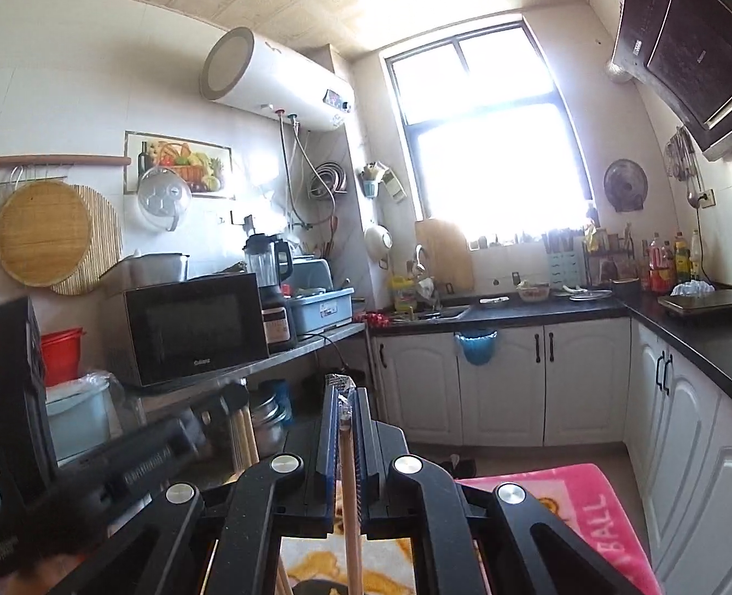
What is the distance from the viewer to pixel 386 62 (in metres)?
2.136

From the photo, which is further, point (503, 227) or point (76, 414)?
point (503, 227)

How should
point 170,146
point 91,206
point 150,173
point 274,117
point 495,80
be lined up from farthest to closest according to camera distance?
point 495,80 > point 274,117 > point 170,146 > point 150,173 > point 91,206

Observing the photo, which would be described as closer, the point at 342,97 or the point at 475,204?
the point at 342,97

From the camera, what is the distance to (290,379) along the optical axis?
1650 millimetres

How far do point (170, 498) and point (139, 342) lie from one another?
0.859 metres

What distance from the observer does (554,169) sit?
172.5cm

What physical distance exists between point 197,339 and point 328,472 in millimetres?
874

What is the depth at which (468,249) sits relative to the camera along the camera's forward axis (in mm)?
1967

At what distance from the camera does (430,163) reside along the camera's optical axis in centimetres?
212.0

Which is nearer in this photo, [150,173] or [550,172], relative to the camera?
[150,173]

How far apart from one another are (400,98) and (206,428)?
2575mm

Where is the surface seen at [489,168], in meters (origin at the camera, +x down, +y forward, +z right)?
(-0.825, 1.929, 0.791)

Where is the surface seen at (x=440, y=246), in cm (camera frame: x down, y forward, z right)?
(-31.3, 201.1, 45.8)

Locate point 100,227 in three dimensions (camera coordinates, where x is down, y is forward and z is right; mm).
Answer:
(-262, 889, -924)

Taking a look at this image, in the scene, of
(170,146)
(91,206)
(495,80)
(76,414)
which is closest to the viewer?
(76,414)

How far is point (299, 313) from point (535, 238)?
1.395 meters

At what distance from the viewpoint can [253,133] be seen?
1625 millimetres

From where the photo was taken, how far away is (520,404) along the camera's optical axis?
1.358 meters

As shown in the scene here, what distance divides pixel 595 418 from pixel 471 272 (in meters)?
1.108

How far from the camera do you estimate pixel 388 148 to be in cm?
212.9

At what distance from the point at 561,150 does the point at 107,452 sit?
2285 mm

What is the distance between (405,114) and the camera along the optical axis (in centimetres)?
217.3
